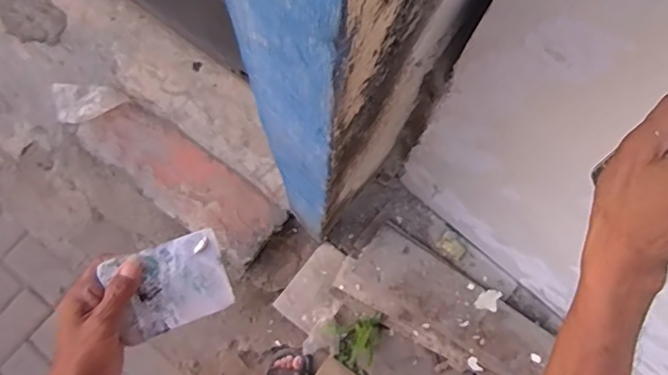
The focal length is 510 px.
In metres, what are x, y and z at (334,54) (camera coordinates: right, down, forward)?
(0.000, -0.070, 0.266)

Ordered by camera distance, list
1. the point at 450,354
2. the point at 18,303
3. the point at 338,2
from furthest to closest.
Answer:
the point at 18,303 > the point at 450,354 > the point at 338,2

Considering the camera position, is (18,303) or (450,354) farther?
(18,303)

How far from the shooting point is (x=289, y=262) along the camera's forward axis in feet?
4.62

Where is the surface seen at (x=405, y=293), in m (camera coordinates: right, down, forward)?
(0.184, 0.273, 1.316)

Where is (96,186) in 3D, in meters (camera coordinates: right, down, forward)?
(-0.697, -0.004, 1.494)

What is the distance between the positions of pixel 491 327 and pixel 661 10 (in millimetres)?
1040

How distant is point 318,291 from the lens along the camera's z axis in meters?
1.40

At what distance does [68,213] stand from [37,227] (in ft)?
0.34

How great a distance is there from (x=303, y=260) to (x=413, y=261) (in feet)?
0.98

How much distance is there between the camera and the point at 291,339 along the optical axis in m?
1.40

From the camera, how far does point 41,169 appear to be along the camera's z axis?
1.53m

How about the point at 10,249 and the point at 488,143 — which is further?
the point at 10,249

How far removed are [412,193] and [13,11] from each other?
125.9 cm

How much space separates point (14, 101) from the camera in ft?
4.97

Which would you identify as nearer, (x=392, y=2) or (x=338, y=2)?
(x=338, y=2)

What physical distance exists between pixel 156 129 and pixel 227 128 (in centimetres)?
24.5

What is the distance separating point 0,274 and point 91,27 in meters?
0.77

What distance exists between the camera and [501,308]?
1.30m

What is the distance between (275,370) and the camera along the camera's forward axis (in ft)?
4.50

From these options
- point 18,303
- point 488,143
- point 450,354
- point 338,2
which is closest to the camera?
point 338,2

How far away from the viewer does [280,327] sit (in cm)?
140.3

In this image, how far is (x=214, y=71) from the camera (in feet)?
4.48
